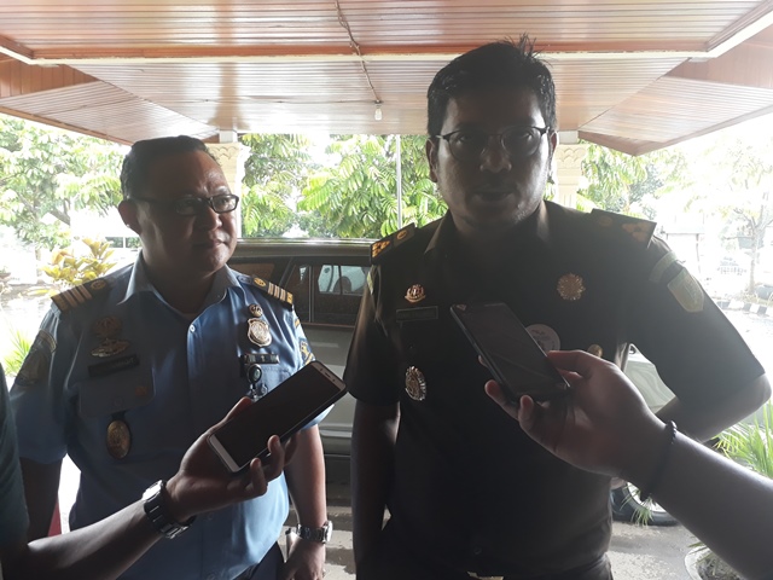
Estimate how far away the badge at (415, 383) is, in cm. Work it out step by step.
Opposite edges: (415, 366), (415, 400)
Actual size ≈ 4.8 cm
Size in pixels = 400 - 366 = 34 px
Focal length ≈ 600 px
Depth = focal length · actual size / size in pixels = 600 · 4.8 / 34 = 84.7 cm
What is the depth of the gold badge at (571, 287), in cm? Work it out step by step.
Opposite edges: (556, 288), (586, 288)
Actual size ≈ 3.8 cm
Size in pixels = 586 - 556 = 30 px
Depth = focal length · actual size / size in pixels = 600 · 3.8 / 30 = 76.0 cm
